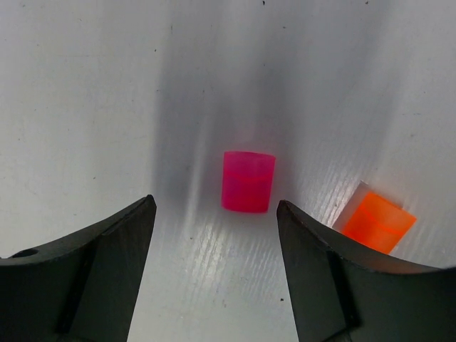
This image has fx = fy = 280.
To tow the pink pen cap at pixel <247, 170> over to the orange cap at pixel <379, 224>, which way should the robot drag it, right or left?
right
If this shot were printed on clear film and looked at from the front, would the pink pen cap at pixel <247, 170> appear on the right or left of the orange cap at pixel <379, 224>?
left
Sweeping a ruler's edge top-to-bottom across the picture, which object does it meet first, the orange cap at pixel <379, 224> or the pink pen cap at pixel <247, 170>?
the pink pen cap
